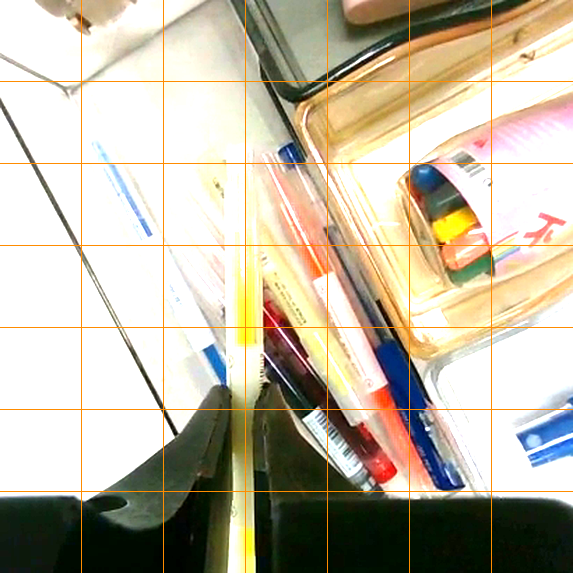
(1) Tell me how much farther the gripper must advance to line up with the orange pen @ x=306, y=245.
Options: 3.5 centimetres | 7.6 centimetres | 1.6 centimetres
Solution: 7.6 centimetres
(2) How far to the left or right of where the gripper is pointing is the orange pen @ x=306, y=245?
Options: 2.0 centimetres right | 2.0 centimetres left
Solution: 2.0 centimetres right
